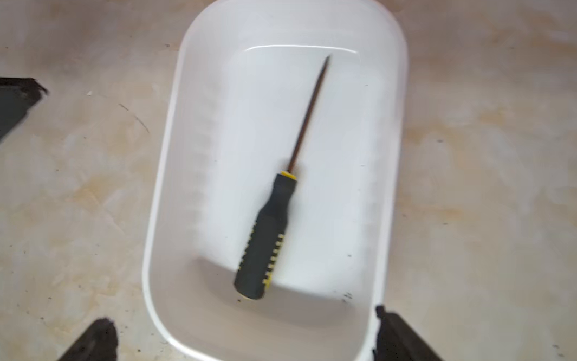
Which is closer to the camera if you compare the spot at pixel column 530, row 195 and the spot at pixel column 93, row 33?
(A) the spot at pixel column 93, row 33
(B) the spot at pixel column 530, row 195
B
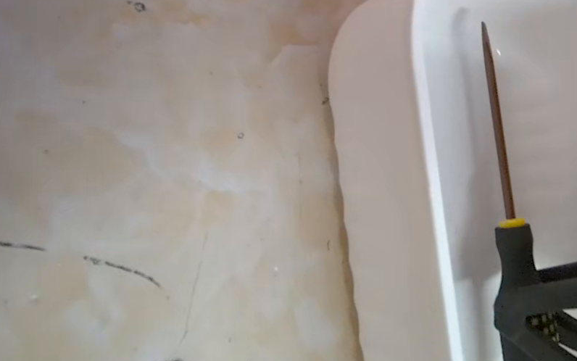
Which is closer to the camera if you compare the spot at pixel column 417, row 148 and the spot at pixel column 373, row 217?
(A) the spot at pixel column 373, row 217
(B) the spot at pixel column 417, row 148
B
